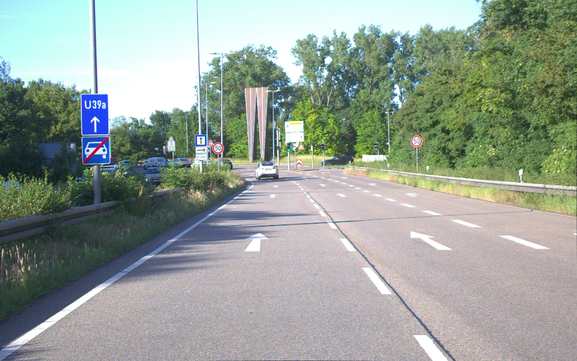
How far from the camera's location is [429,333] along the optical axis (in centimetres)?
947

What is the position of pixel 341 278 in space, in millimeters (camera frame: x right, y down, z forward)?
(746, 1364, 13967)

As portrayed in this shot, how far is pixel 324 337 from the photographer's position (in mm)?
9228

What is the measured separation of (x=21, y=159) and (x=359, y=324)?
2562 inches

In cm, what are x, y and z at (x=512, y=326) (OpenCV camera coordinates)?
(216, 142, 984)

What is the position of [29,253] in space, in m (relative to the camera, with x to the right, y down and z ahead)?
(-3.44, 1.01, 13.75)

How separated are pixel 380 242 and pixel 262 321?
33.6ft

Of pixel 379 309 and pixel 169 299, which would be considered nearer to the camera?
pixel 379 309

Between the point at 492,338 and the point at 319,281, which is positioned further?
the point at 319,281

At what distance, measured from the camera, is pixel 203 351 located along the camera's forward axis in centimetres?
847

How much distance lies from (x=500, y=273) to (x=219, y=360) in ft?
24.1

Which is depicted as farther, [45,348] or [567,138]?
[567,138]

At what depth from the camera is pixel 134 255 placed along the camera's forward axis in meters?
17.7

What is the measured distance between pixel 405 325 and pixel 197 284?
413 centimetres

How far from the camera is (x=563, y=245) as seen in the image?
19.2m

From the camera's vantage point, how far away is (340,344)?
29.0 feet

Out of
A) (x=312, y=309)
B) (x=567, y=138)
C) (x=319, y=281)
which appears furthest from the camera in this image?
(x=567, y=138)

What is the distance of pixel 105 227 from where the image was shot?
62.0 ft

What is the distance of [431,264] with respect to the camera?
624 inches

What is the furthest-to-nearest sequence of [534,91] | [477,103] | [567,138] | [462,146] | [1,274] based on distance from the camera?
[462,146]
[477,103]
[534,91]
[567,138]
[1,274]

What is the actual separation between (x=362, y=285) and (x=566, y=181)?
82.4 ft

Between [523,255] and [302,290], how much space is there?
234 inches

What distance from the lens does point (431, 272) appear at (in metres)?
14.8
